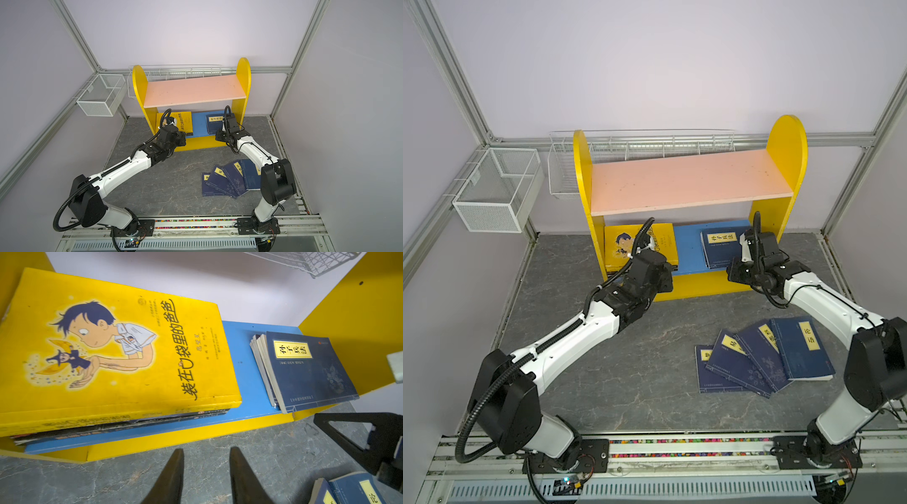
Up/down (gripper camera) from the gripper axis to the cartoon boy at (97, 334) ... up
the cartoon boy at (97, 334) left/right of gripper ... left
